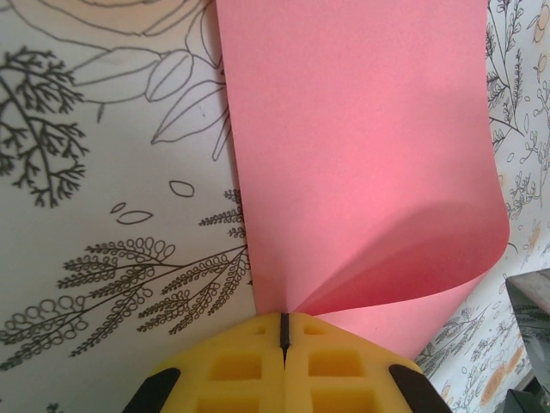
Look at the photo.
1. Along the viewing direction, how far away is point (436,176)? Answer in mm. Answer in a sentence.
I'd estimate 120 millimetres.
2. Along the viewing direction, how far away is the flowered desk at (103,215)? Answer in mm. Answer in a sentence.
I'd estimate 59 millimetres.
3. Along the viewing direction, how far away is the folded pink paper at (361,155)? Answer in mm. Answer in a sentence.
I'd estimate 93 millimetres.
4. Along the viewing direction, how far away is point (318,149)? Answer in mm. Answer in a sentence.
I'd estimate 83 millimetres.
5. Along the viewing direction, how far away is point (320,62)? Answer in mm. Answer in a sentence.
I'd estimate 75 millimetres.
